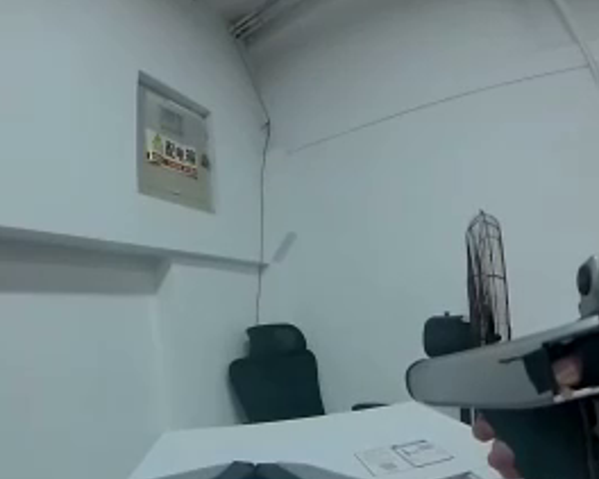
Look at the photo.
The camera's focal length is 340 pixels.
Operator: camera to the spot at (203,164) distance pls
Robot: 1.57 meters.
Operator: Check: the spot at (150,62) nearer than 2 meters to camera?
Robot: Yes.
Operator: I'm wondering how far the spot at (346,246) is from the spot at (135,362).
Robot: 1.15 meters.
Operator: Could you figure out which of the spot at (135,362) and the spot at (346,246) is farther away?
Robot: The spot at (346,246).
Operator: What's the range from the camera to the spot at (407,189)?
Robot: 1.71 meters.
